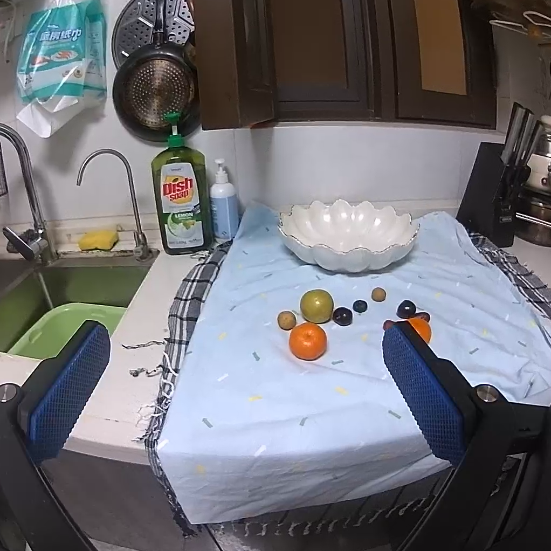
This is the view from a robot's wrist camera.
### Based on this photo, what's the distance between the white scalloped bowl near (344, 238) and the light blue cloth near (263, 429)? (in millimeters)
498 millimeters.

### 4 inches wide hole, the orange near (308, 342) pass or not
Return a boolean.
True

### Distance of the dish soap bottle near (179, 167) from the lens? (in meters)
0.633 meters.

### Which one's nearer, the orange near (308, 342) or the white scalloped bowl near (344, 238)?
The orange.

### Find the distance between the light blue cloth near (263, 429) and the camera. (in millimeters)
282 millimeters.

